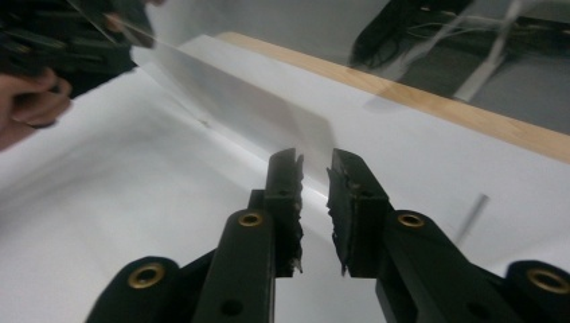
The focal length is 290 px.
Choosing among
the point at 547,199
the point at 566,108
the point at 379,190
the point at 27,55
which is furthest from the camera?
the point at 566,108

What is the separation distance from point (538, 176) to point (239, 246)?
340 mm

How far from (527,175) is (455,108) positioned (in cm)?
13.5

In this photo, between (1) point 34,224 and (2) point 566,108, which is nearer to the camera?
(1) point 34,224

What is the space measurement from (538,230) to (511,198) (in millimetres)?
34

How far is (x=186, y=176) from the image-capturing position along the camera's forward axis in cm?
33.7

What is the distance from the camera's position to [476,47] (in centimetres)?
158.6

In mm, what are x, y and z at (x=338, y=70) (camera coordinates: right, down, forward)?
(88, -149, 482)

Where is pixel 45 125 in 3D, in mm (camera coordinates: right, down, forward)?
(-230, -34, 278)

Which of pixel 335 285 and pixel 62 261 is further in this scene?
pixel 62 261

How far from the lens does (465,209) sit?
0.885ft

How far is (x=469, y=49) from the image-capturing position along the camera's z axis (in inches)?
62.12

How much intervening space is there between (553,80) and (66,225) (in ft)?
6.00

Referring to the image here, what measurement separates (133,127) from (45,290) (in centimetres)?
22.3

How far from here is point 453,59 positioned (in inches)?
59.93

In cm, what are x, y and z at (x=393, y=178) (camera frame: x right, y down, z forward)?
(11.3, 1.8, 30.3)

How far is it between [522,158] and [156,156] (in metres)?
0.41

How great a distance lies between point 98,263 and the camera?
0.905ft

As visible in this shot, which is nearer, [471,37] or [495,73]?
[495,73]

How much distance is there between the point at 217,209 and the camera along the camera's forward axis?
301 mm

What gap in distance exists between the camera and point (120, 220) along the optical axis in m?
0.31

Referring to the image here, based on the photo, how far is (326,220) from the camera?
11.00 inches

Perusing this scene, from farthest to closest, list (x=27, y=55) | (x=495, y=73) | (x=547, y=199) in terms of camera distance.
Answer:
(x=495, y=73)
(x=547, y=199)
(x=27, y=55)
